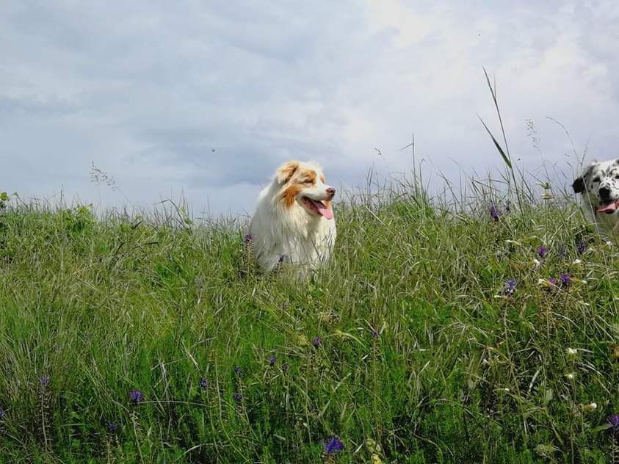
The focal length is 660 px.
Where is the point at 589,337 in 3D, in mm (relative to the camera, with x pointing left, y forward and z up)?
(-1513, 3564, -568)

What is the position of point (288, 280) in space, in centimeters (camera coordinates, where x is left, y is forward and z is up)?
(17, 541, -40)

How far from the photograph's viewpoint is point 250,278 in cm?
595

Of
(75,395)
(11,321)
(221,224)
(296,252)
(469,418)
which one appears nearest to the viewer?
(469,418)

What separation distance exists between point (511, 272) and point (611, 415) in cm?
128

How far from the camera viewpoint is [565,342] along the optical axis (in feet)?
11.4

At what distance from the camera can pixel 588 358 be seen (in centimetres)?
345

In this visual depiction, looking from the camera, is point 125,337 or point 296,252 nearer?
point 125,337

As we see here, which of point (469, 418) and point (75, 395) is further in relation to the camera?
point (75, 395)

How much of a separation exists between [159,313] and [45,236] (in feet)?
11.6

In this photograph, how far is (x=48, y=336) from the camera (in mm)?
4195

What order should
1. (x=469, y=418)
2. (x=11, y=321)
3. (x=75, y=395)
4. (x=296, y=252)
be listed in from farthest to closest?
(x=296, y=252) > (x=11, y=321) > (x=75, y=395) > (x=469, y=418)

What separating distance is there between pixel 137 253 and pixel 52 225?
1840 mm

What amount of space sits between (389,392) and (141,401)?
1.27m

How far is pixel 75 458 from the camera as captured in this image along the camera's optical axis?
3359 millimetres

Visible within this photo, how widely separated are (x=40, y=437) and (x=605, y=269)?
134 inches

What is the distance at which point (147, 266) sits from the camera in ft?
21.1

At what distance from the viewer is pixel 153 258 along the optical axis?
6.72m

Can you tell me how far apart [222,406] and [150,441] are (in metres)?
0.37

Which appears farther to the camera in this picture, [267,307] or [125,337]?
[267,307]

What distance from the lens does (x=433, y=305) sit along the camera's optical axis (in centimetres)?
417

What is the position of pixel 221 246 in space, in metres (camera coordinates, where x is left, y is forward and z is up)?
(0.93, 7.00, -0.15)

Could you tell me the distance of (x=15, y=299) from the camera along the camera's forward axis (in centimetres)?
502
